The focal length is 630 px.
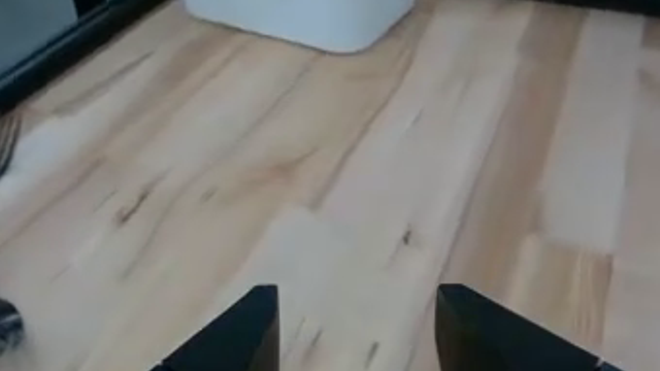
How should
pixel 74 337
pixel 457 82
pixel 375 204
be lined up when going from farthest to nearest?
1. pixel 457 82
2. pixel 375 204
3. pixel 74 337

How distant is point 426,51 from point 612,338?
277 millimetres

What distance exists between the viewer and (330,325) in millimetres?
298

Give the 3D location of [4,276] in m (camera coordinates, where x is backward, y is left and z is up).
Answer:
(-0.322, 0.172, -0.048)

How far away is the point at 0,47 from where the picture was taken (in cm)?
238.8

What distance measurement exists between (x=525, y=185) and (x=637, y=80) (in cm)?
15.7

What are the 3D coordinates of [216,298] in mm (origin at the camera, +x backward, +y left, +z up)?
(-311, 57, -56)

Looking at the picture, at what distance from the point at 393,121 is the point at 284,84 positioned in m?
0.092

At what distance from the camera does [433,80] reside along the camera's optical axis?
0.466m

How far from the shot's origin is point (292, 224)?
0.352m

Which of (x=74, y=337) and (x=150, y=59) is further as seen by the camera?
(x=150, y=59)

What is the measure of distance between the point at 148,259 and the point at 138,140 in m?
0.113

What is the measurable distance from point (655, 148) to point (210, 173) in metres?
0.277

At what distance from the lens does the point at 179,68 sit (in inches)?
19.21

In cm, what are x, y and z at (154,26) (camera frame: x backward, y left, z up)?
(-54.5, 15.4, 13.9)

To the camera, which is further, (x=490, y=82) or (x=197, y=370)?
(x=490, y=82)

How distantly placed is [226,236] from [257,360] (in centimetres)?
27.2

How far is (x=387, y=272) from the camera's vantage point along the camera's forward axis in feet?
1.060

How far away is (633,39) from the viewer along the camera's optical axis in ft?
1.669

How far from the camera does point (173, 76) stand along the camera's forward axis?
1.567ft

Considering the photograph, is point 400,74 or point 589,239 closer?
point 589,239

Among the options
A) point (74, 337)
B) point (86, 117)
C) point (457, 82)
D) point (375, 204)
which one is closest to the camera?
point (74, 337)

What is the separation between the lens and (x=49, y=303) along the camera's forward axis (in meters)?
0.308
